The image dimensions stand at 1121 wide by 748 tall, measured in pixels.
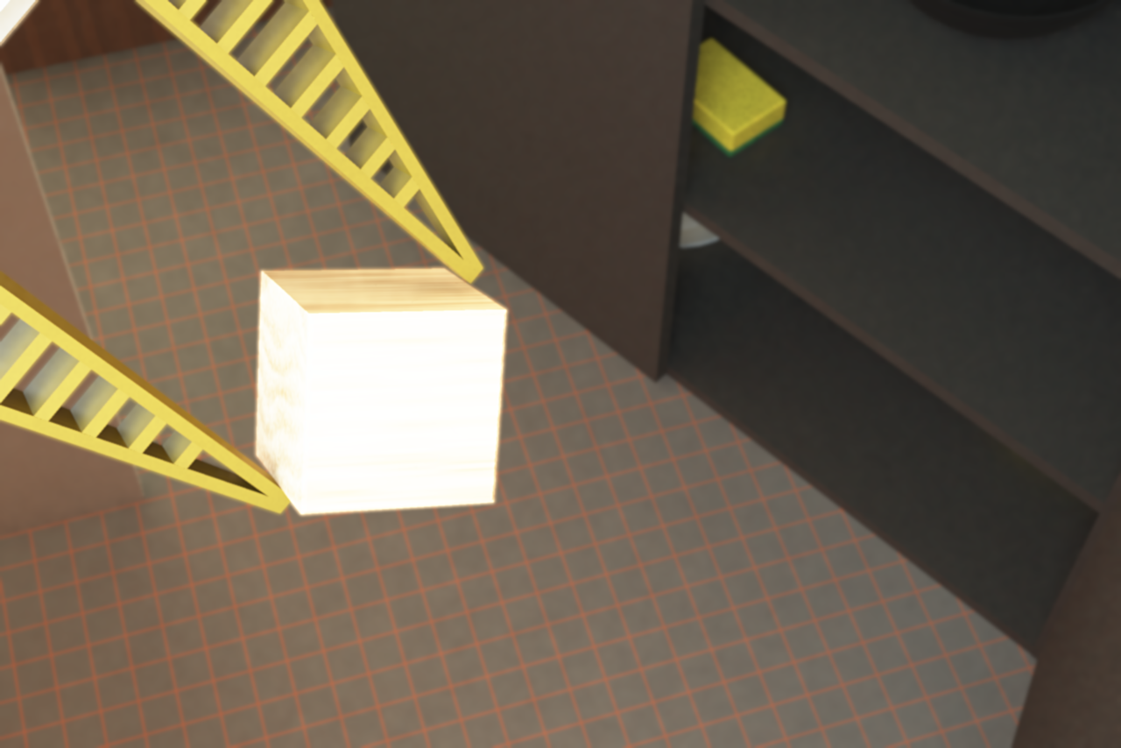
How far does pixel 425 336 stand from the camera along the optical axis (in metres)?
0.323

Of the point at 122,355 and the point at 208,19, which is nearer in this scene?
the point at 208,19

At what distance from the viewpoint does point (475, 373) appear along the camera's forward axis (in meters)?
0.329

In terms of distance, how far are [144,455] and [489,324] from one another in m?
0.063

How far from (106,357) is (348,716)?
114.0cm

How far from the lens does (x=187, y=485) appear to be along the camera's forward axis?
1539 mm

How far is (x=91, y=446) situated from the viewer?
0.317m

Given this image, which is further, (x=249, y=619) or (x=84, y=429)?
(x=249, y=619)

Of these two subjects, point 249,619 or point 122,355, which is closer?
point 249,619

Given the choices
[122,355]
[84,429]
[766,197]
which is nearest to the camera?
[84,429]

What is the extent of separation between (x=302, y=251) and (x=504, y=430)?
0.263 meters

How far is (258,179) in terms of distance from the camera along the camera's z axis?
67.89 inches

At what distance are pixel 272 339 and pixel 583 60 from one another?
105.4 centimetres

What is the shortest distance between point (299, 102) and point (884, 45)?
37.20 inches

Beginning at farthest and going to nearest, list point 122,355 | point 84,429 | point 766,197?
point 122,355, point 766,197, point 84,429

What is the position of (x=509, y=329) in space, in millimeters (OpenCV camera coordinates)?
(-45, -38, 1631)

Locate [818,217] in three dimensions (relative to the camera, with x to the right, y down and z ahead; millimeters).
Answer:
(194, -117, 1409)

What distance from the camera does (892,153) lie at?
1446mm

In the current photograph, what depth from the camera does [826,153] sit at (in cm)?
144.5

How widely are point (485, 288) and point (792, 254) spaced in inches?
14.09

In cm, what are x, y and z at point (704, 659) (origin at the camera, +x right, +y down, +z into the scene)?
(11.2, 22.2, 145.5)

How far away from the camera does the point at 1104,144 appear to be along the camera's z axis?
1.164 metres

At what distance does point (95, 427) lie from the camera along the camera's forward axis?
0.317 meters
